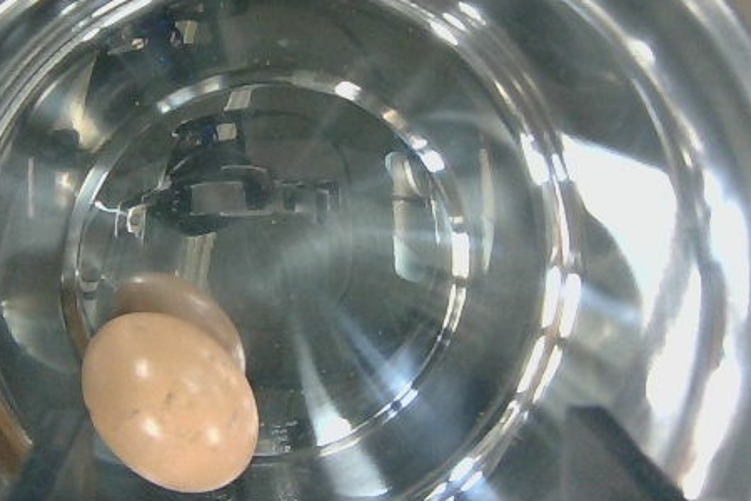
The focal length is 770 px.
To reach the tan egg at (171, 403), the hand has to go left.
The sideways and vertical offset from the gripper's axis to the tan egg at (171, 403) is 1.6 in to the left and 1.1 in down.
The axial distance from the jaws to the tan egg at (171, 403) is 2.9 in.
